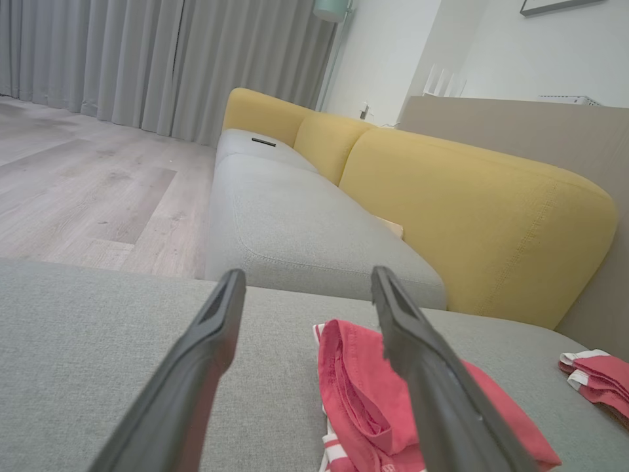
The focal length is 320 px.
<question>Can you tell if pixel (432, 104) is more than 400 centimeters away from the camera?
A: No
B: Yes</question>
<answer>A: No</answer>
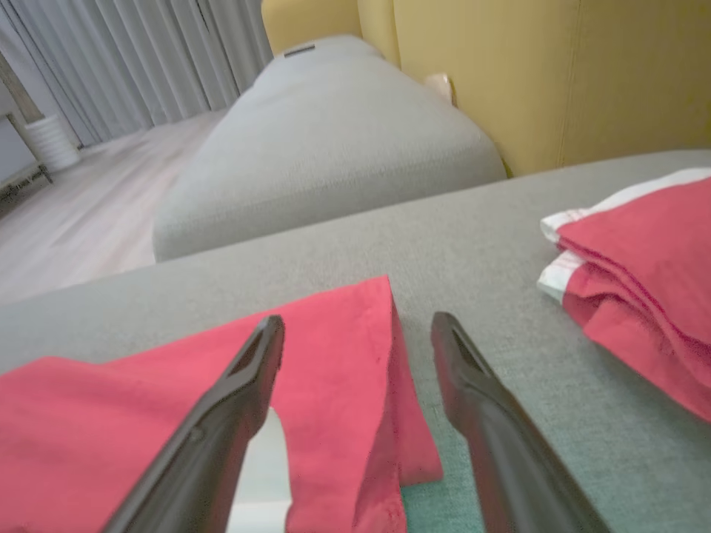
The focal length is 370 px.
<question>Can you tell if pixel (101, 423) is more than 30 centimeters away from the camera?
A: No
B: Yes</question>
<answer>A: No</answer>
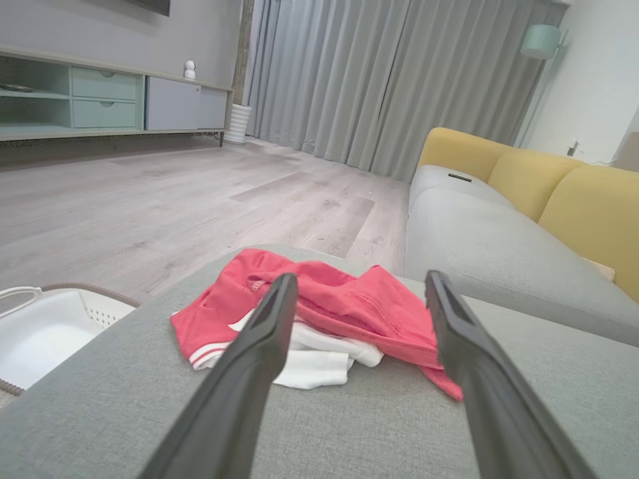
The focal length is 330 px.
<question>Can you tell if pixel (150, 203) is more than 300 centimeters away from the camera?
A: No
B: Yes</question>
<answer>A: No</answer>
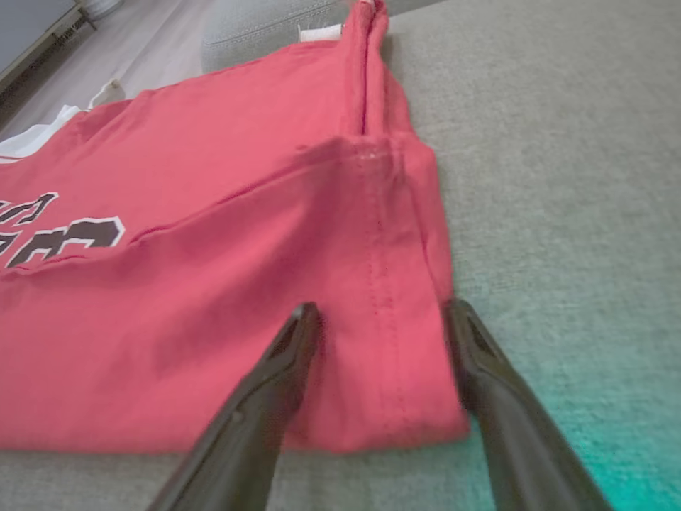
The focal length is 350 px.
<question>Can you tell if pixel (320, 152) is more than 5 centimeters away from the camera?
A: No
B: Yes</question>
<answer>B: Yes</answer>
